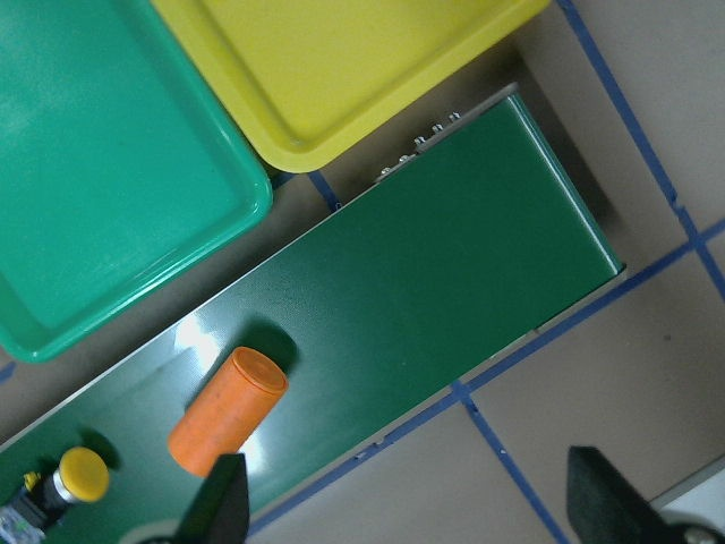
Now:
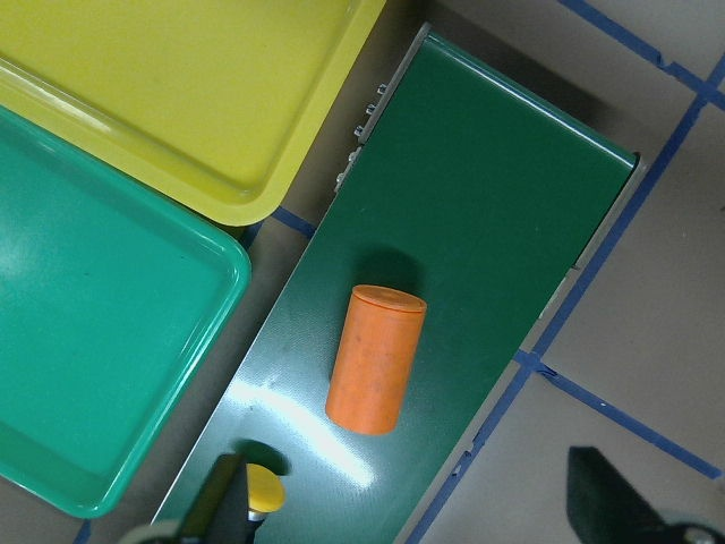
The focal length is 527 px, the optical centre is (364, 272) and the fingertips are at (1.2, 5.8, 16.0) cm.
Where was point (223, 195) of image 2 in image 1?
[275, 136]
